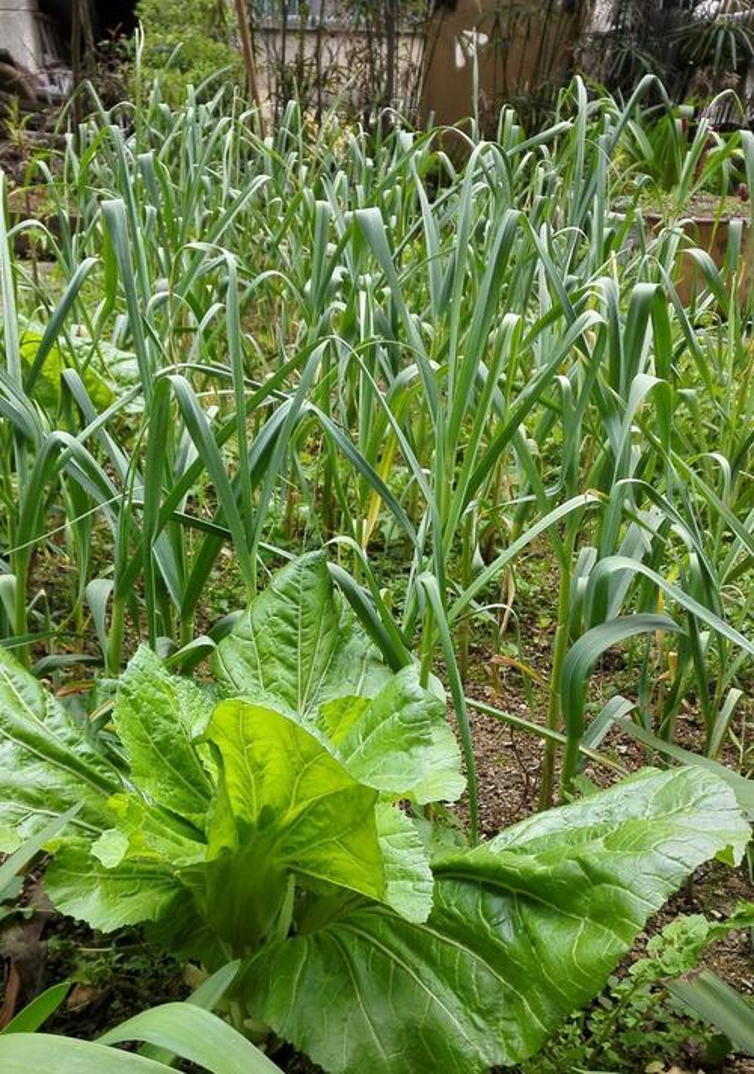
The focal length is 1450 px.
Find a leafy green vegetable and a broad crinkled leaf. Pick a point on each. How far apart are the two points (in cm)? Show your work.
Leafy green vegetable: at (495, 932), depth ≈ 91.7 cm
Broad crinkled leaf: at (293, 801), depth ≈ 88.9 cm
Gap in the image plane ≈ 15.4 cm
Depth gap = 91.7 − 88.9 = 2.8 cm
Straight-line distance = √(gap in the image plane² + depth gap²) = √(15.4² + 2.8²) = 15.7 cm
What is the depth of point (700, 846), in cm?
87.3
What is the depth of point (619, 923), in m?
0.878
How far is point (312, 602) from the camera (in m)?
1.053
